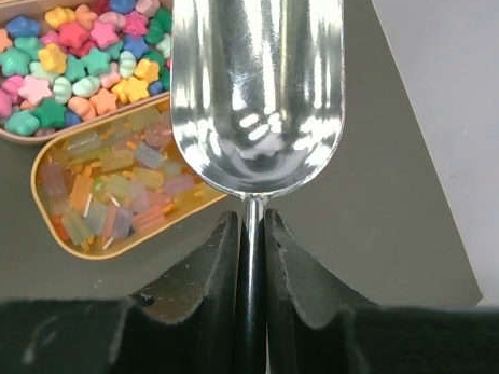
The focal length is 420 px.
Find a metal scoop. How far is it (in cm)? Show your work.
Pixel: (258, 37)
Edges: (184, 157), (330, 157)
Size in pixels = 330 - 184 = 146 px
Actual size ≈ 4.7 cm
Distance from the camera = focal length · actual size / size in pixels = 420 · 4.7 / 146 = 13.5 cm
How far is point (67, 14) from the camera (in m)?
0.340
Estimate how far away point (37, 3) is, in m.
0.319
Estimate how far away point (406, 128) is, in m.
0.591
